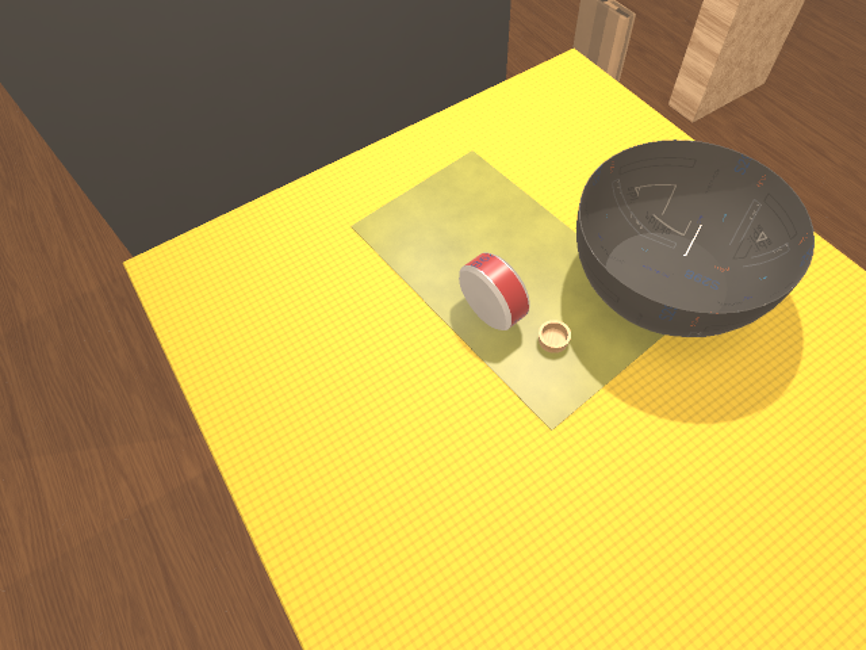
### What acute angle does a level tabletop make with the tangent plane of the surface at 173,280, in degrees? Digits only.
0

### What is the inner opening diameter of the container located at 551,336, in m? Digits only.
0.029

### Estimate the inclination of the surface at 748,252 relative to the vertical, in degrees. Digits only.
37

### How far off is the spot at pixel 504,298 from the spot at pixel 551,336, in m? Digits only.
0.090

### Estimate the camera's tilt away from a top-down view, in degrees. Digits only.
31

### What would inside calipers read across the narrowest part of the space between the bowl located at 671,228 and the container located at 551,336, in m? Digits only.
0.047

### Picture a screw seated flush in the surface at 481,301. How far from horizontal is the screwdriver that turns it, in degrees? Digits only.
0

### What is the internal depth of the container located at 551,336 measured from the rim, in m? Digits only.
0.011

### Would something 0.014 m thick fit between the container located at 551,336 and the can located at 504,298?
yep

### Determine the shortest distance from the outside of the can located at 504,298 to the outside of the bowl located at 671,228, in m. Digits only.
0.066

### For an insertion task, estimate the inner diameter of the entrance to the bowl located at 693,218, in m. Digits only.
0.230

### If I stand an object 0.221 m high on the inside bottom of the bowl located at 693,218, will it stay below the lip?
nope

